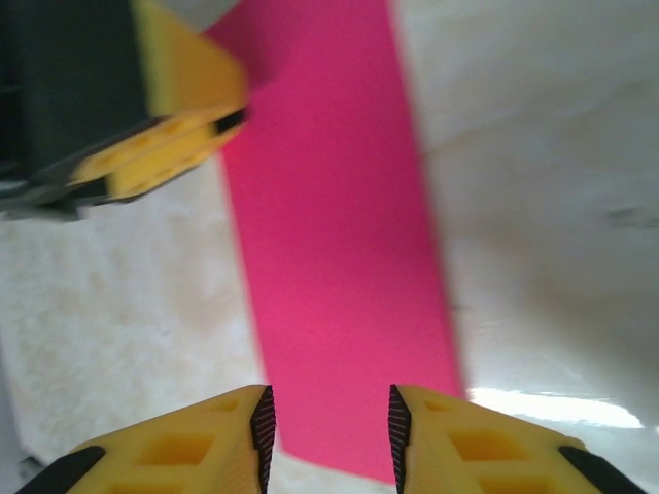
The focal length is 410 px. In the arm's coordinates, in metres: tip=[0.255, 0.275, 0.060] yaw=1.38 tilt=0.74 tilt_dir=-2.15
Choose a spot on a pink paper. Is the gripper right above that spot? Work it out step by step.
Pink paper: pixel (323, 165)
Going straight down, the gripper lands at: (431, 337)
Gap right in the picture ~ -0.044 m
Gap up in the picture ~ 0.056 m
Picture right, in the arm's axes = (cos(yaw), sin(yaw)) = (cos(1.38), sin(1.38)) = (0.190, 0.982)
Picture up, in the arm's axes = (-sin(yaw), cos(yaw)) = (-0.982, 0.190)
Move = gap right * picture right + gap up * picture up = -0.044 * (0.190, 0.982) + 0.056 * (-0.982, 0.190) = (-0.063, -0.033) m
Target = tip + move = (0.255, 0.275) + (-0.063, -0.033) = (0.192, 0.242) m
Distance to move = sqrt((-0.063)**2 + (-0.033)**2) = 0.071 m
Lined up (within 0.02 m)? 0.071 >= 0.02, so no
